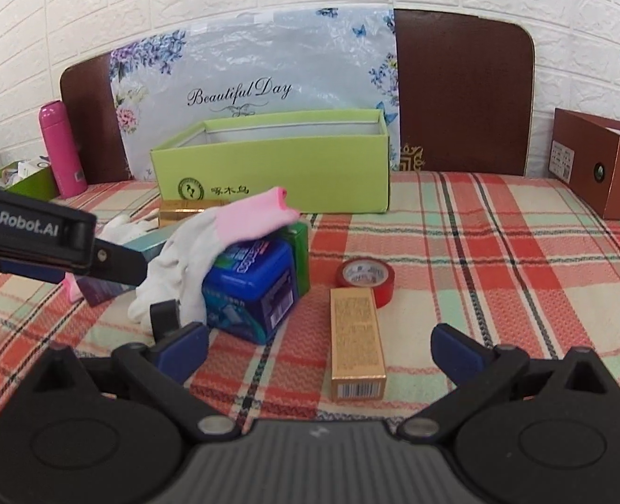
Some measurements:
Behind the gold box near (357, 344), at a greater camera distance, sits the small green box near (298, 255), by 5 centimetres.
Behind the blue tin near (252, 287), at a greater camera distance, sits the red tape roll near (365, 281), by 5 centimetres.
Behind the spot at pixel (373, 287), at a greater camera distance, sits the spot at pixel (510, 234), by 7 centimetres.
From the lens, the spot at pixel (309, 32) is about 42 centimetres away.
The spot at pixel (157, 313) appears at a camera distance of 22 centimetres.
